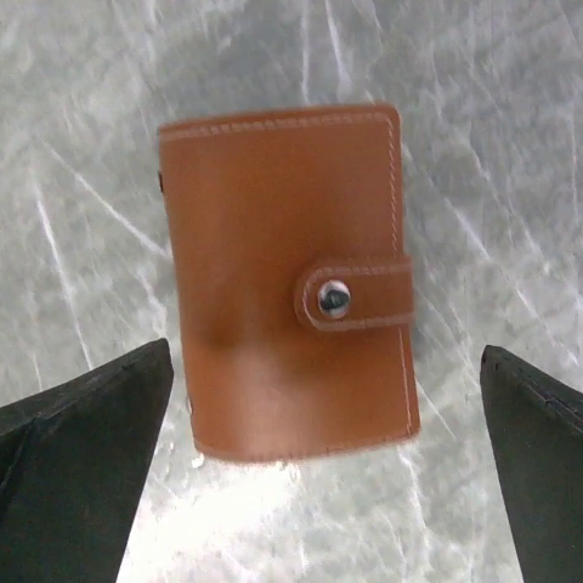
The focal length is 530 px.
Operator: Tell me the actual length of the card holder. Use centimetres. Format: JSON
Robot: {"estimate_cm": 10.2}
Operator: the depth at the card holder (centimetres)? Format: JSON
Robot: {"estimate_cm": 14.9}
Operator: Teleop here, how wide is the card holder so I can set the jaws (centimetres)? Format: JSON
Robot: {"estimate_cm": 7.1}
